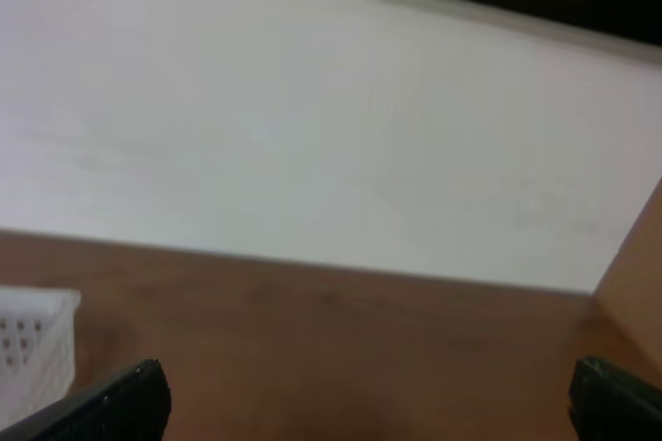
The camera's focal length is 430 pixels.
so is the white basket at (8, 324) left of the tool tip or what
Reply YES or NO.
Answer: YES.
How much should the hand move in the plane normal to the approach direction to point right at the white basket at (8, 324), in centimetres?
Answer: Left by 30.0cm / down by 14.6cm.
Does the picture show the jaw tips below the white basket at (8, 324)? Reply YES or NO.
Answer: YES.
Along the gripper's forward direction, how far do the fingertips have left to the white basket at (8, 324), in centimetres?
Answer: About 22.2cm.
